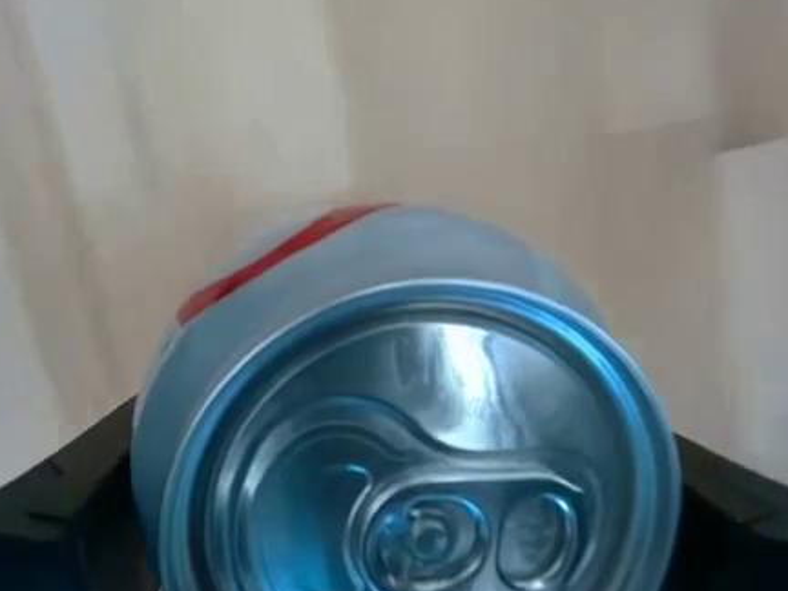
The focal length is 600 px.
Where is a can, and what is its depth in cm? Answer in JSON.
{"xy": [407, 478], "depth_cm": 6.8}
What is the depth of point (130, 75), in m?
0.18
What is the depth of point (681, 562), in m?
0.07
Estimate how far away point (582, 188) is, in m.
0.21
